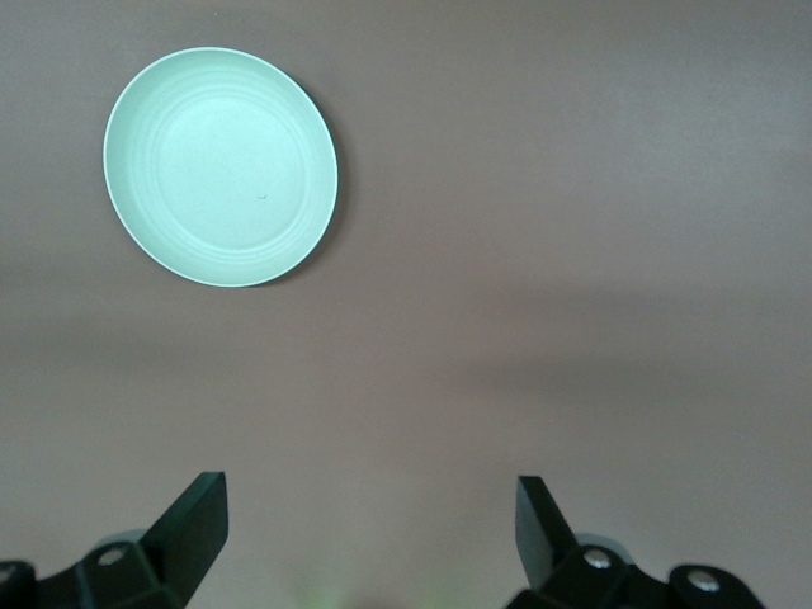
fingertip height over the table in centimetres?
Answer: The tips are 37.9cm up.
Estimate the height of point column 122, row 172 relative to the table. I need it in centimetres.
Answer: It's 1.9cm up.
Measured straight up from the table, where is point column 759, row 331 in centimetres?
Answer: Its height is 0.0cm.
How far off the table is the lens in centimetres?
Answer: It's 52.2cm up.
